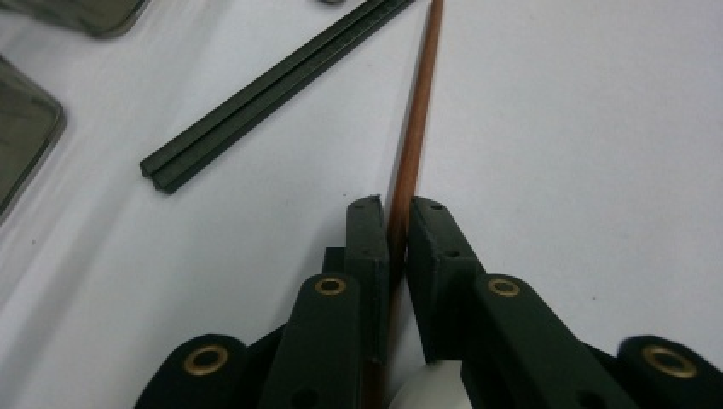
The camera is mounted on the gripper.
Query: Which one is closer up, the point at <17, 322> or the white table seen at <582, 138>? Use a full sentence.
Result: Between the white table seen at <582, 138> and the point at <17, 322>, the nearer to the camera turns out to be the point at <17, 322>.
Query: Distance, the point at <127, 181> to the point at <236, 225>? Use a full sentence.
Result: The estimated distance from the point at <236, 225> to the point at <127, 181> is 3.9 centimeters.
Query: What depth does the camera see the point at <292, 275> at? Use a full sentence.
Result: Relative to the camera, the point at <292, 275> sits at a depth of 10.7 centimeters.
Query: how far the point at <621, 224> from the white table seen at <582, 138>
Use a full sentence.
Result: The estimated distance from the white table seen at <582, 138> to the point at <621, 224> is 3.1 centimeters.
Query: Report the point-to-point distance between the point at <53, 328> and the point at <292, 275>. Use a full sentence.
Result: The straight-line distance between the point at <53, 328> and the point at <292, 275> is 6.6 centimeters.
